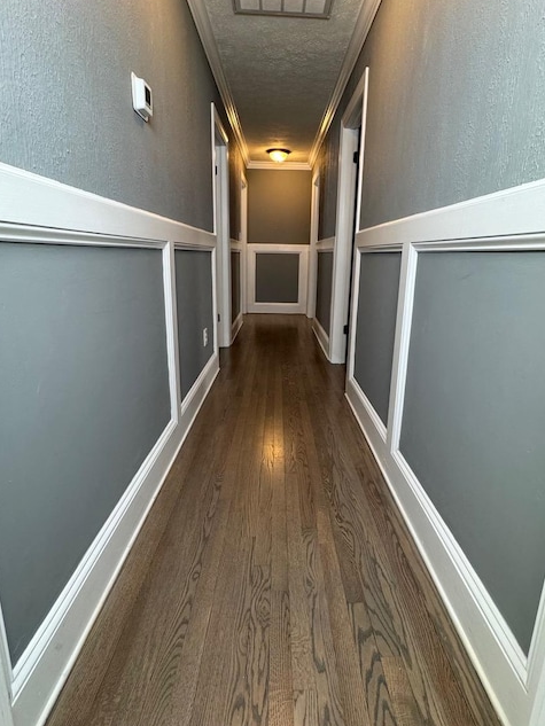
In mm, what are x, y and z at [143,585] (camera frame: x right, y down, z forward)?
(-367, 640, 1127)

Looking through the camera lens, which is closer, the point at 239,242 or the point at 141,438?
the point at 141,438

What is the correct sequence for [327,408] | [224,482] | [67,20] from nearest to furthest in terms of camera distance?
[67,20] → [224,482] → [327,408]

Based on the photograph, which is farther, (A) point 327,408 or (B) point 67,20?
(A) point 327,408

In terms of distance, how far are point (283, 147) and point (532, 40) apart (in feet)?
14.0

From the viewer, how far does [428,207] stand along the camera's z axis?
1199 mm

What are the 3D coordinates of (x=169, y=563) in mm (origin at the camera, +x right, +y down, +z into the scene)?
(-315, 618, 1199)

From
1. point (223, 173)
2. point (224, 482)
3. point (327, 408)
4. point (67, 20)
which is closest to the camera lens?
point (67, 20)

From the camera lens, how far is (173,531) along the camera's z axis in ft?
4.36

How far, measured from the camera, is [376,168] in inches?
72.2

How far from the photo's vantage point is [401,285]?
1.44 m

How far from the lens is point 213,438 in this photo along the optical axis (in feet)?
6.43

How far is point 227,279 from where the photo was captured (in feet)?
11.8

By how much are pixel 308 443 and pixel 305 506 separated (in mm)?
498

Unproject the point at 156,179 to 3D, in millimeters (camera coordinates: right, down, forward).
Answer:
(-455, -732, 1463)

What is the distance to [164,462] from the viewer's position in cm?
162

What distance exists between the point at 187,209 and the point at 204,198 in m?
0.50

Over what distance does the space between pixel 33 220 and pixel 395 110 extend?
153 centimetres

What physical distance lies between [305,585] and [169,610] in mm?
381

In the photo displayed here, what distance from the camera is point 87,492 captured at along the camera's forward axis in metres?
1.00

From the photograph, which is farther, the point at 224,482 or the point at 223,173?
the point at 223,173

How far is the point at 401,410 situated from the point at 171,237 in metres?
1.21

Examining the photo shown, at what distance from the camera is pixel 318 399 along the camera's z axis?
8.15 ft
